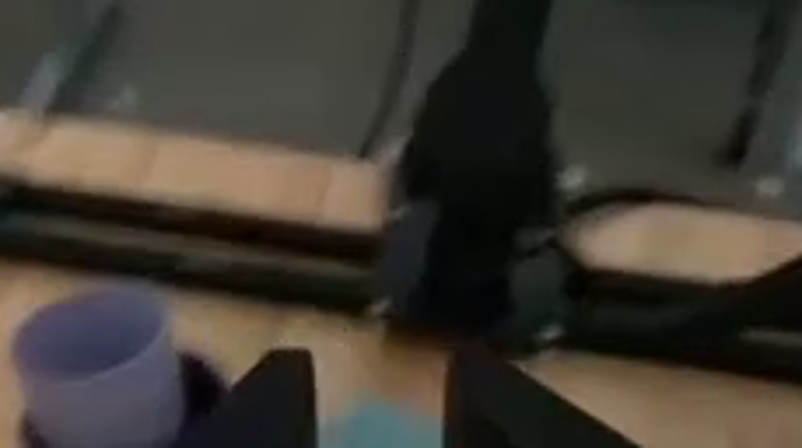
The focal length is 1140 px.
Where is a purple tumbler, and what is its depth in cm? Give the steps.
Position in the image: (71, 376)
Edge pixels: (26, 399), (180, 364)
Apparent size = sqrt((180 - 26)**2 + (399 - 364)**2) = 158 px
Real size ~ 7.1 cm
Depth = focal length * real size / apparent size = 1140 * 7.1 / 158 = 51.2 cm
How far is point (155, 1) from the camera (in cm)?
333.8
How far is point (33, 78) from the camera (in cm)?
290.0
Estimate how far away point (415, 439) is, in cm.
63.5
